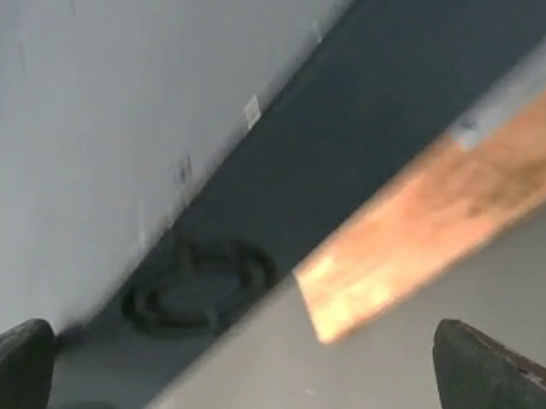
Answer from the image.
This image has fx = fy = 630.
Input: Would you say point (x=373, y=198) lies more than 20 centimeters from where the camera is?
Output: Nope.
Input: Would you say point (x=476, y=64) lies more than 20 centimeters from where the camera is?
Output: Nope.
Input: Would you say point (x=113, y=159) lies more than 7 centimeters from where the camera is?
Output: Yep.
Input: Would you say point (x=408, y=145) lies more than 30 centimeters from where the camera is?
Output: Nope.
